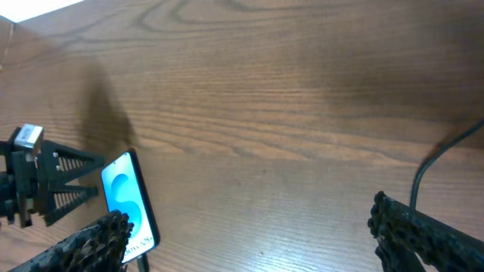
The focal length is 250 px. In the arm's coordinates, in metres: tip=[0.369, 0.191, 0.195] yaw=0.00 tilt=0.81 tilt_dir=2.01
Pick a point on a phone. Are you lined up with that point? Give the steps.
Phone: pixel (122, 177)
Going straight down, the gripper lands at: (314, 213)
Offset right in the image ≈ -0.291 m
Offset up in the image ≈ 0.050 m
Image right, in the arm's axes = (cos(yaw), sin(yaw)) = (cos(0.00), sin(0.00)) = (1.000, 0.000)
Image up, in the arm's axes = (-sin(yaw), cos(yaw)) = (0.000, 1.000)
Move = offset right · image right + offset up · image up = -0.291 · (1.000, 0.000) + 0.050 · (0.000, 1.000) = (-0.291, 0.050) m
Target = tip + move = (0.369, 0.191) + (-0.291, 0.050) = (0.078, 0.241) m
Distance to move = √((-0.291)² + 0.050²) = 0.295 m
Lined up (within 0.02 m)? 0.295 ≥ 0.02, so no
